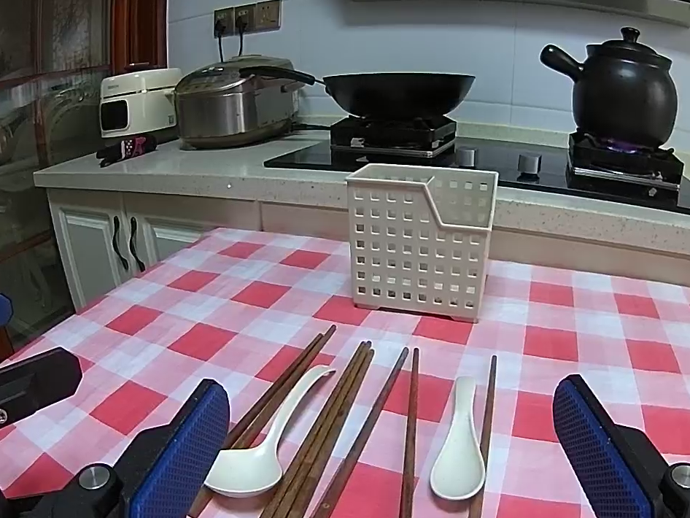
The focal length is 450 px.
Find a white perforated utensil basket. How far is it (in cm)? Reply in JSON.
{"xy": [419, 223], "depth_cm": 44.2}
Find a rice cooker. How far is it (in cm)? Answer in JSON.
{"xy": [136, 98], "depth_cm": 104.1}
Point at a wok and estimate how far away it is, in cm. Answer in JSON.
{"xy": [362, 95], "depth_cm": 79.7}
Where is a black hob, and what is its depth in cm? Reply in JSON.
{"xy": [581, 187], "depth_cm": 64.1}
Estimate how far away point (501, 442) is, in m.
0.313
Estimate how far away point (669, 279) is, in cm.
55.3
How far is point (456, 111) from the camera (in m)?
1.128
